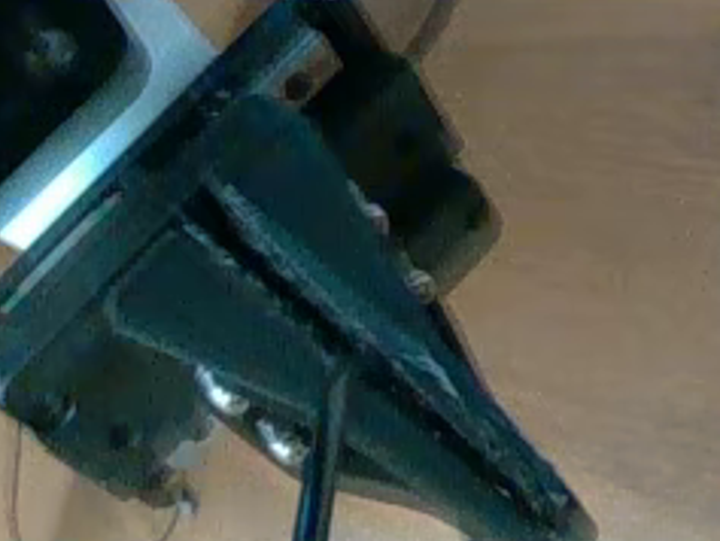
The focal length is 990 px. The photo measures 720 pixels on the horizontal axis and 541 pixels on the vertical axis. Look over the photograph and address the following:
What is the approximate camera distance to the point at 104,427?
18.9 cm

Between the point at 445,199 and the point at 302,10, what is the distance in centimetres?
5.0

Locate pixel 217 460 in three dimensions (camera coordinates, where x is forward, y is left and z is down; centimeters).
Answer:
(86.4, 12.6, 16.6)

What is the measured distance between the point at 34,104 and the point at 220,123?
3.4cm

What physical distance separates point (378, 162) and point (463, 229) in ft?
0.081

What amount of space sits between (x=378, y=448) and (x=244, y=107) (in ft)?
0.212

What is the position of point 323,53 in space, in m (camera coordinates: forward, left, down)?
(0.190, 0.007, -0.042)

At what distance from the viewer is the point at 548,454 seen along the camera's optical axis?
1.967 feet

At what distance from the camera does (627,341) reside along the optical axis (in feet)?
1.902

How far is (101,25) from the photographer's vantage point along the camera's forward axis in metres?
0.150

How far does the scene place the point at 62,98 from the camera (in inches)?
6.03

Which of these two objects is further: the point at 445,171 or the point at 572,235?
the point at 572,235

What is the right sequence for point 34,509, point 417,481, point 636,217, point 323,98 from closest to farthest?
point 417,481 → point 323,98 → point 636,217 → point 34,509

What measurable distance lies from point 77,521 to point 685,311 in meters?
0.707

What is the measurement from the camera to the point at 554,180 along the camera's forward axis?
25.99 inches

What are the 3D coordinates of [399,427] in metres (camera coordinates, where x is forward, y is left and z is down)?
(0.147, -0.006, 0.023)

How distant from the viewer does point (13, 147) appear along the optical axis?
0.154 metres

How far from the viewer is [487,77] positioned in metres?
0.741

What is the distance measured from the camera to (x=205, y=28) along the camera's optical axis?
3.509 ft

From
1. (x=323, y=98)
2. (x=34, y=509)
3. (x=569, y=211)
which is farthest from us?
(x=34, y=509)

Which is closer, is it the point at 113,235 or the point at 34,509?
the point at 113,235

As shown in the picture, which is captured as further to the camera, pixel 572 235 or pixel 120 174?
pixel 572 235

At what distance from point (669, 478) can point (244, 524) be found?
1.268ft
